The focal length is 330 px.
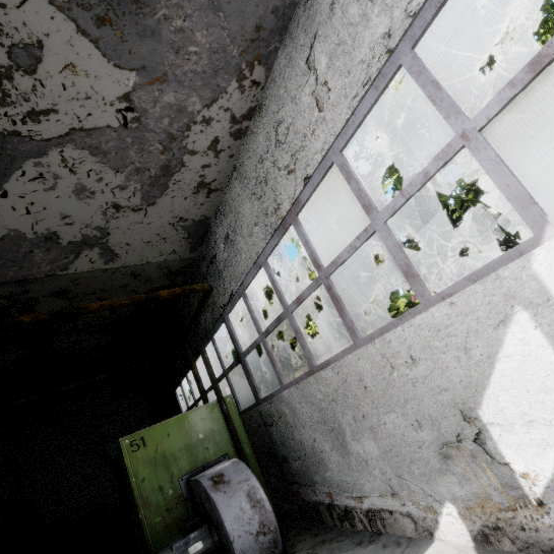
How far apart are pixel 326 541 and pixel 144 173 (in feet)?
23.6

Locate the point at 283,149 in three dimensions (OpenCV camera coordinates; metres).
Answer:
(0.11, -2.00, 5.32)

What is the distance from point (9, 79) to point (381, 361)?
18.5 ft

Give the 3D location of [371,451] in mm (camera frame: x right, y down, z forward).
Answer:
(1430, 2647, 4699)

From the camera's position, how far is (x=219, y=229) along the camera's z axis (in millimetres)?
7743

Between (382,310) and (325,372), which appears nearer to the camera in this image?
(325,372)

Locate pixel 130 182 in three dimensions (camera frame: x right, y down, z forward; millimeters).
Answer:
(-2588, -1656, 6008)

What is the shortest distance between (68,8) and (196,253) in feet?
18.8

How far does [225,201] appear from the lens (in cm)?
726

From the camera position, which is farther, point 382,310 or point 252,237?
point 382,310

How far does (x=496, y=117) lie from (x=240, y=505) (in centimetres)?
529

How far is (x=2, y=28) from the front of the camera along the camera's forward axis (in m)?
3.64

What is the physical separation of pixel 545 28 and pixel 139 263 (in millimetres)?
9814

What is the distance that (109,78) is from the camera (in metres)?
4.44

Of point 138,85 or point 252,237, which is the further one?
point 252,237

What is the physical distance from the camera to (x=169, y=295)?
4.87 meters

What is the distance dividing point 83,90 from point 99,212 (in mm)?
2385

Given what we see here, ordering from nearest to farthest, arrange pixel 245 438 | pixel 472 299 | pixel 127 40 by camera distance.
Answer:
pixel 472 299, pixel 127 40, pixel 245 438

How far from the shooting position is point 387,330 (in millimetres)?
4170

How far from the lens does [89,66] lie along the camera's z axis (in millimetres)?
4238

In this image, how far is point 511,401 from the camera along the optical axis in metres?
3.00

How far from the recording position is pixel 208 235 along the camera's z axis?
8.29 metres

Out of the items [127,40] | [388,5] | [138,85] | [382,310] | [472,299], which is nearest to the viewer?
[472,299]
